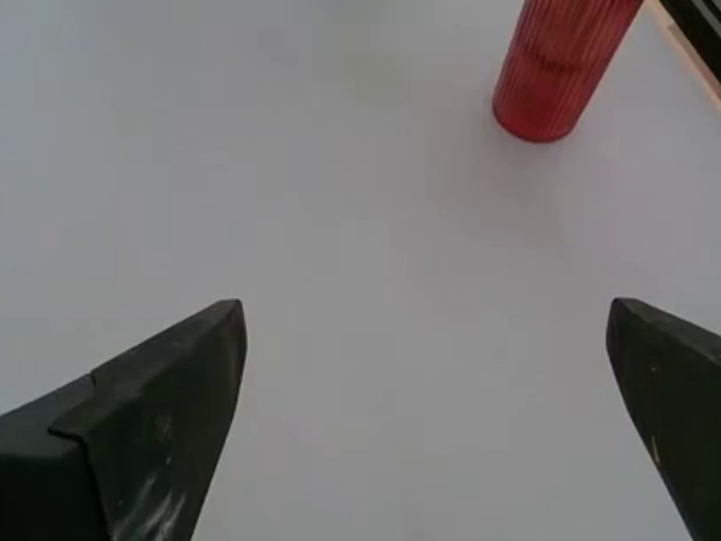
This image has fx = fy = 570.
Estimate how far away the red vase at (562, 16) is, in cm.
26.6
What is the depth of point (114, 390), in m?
0.068
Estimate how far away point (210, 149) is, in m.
0.325
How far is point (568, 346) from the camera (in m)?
0.277
